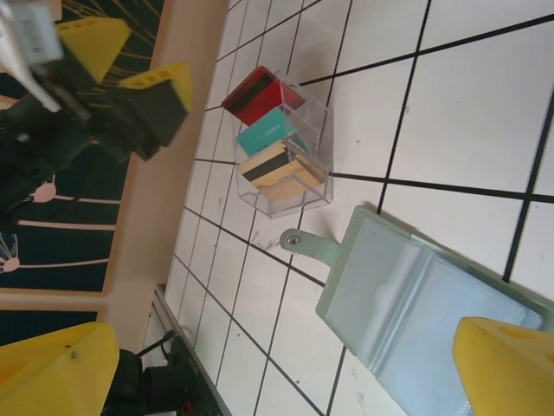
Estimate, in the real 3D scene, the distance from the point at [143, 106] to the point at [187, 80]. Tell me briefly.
approx 1.9 inches
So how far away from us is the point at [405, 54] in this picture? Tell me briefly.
Depth: 10.7 inches.
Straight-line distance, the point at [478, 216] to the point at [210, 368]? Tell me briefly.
roughly 16.0 inches
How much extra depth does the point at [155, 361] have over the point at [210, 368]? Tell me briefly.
About 7.3 inches.
